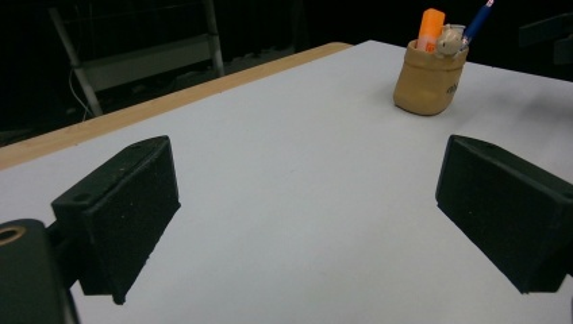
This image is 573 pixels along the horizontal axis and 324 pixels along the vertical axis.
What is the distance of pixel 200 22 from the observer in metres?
2.044

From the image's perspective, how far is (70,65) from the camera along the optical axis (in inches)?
54.93

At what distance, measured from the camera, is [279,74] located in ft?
1.673

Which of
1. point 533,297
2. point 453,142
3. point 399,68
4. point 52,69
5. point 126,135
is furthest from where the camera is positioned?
point 52,69

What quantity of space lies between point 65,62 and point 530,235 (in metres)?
1.843

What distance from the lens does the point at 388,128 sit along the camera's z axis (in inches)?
14.07

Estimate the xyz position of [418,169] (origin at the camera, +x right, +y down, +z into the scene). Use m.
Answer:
(0.132, 0.007, 0.295)

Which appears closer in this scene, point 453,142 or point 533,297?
point 453,142

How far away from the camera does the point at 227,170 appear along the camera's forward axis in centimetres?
29.8

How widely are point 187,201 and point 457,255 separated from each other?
22.3 centimetres

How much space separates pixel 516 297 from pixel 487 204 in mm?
163

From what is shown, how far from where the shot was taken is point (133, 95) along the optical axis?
1.991 metres

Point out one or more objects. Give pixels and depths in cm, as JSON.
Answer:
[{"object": "pen holder", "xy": [429, 80], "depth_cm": 35.4}]

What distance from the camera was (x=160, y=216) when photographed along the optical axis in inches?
3.29

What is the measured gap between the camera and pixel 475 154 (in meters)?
0.081

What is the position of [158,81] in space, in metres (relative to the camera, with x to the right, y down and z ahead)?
(-0.940, -0.593, 2.145)

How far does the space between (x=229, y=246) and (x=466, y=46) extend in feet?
1.173

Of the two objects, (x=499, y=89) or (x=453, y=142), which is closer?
(x=453, y=142)
